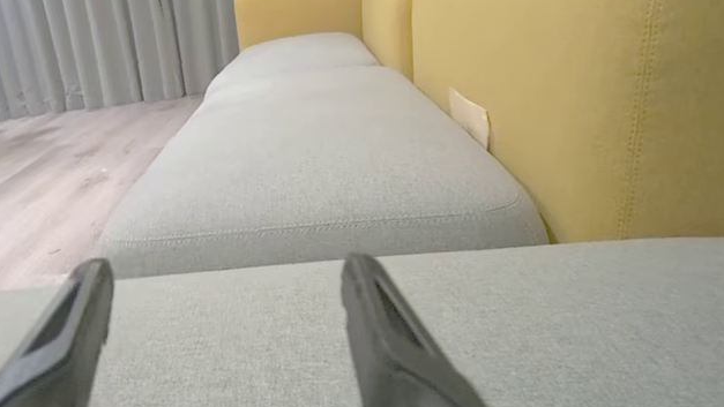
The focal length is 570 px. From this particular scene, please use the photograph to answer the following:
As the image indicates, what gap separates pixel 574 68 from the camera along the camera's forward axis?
0.687 m

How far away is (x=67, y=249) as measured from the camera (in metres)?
1.455

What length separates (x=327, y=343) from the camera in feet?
1.189

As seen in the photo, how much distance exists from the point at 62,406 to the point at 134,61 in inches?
159.02

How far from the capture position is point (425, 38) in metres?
1.487

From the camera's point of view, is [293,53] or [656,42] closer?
[656,42]

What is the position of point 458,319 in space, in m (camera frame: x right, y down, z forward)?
(0.060, 0.076, 0.390)

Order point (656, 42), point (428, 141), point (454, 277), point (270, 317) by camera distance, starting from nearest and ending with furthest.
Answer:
point (270, 317)
point (454, 277)
point (656, 42)
point (428, 141)

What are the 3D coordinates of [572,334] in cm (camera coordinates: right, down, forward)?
(12.2, 7.9, 37.5)

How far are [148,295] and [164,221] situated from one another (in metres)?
0.267

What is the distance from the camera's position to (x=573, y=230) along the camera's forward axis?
712mm

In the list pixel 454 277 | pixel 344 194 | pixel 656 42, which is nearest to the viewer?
pixel 454 277

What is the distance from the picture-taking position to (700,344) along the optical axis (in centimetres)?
37.1

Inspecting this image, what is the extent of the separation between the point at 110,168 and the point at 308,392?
2.164m

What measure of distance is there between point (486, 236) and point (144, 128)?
2.567 meters

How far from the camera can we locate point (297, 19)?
112.87 inches

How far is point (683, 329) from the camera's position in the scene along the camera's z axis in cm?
38.5

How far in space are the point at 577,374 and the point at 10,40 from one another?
4.220 meters

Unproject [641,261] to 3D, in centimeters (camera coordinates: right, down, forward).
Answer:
(20.3, 4.4, 48.1)

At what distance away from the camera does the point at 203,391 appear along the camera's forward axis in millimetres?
313

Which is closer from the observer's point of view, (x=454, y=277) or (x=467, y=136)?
(x=454, y=277)

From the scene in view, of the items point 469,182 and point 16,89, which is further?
point 16,89

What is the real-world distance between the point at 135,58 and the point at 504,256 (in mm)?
3726
